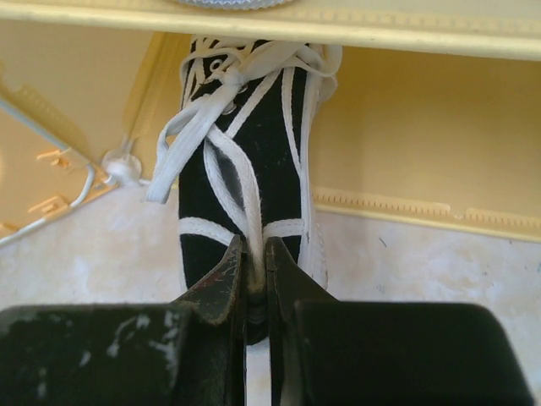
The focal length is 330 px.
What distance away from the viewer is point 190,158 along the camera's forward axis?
159 mm

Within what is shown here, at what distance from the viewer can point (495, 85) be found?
0.256 meters

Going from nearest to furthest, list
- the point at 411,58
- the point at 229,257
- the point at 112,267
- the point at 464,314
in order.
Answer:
the point at 464,314 < the point at 229,257 < the point at 112,267 < the point at 411,58

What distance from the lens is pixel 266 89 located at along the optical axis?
15.9cm

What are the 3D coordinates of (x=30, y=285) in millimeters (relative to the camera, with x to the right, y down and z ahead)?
(-177, 59, 241)

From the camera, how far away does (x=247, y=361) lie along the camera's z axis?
0.211 metres

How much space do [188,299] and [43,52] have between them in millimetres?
160

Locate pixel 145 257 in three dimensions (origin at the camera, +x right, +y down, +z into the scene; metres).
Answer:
(-0.091, 0.038, 0.240)

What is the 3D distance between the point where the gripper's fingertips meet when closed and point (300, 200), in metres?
0.029

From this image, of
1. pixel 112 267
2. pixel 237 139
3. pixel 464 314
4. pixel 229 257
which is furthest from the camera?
pixel 112 267

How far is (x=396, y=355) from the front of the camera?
31 mm

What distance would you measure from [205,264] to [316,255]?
5.3 centimetres

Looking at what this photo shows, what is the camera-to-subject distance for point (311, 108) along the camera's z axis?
17.6 centimetres

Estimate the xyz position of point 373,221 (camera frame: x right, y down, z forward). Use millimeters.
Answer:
(72, 11, 233)

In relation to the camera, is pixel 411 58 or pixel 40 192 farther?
pixel 411 58

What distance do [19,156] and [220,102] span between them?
133 millimetres

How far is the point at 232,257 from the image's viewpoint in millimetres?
123

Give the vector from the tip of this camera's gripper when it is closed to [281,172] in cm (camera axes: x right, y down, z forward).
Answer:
(0.9, -3.6, 0.4)

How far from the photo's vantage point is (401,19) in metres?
0.092

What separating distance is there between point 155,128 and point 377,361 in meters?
0.272

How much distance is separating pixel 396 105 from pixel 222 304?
0.235 m

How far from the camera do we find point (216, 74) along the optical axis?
0.164m

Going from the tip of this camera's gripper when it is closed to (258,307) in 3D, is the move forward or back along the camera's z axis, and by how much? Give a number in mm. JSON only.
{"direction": "back", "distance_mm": 29}

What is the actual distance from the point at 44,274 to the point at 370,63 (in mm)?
305

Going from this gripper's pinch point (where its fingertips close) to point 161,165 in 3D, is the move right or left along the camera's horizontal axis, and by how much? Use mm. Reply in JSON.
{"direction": "left", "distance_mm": 45}

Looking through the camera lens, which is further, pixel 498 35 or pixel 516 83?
pixel 516 83

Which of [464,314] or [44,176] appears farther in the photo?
[44,176]
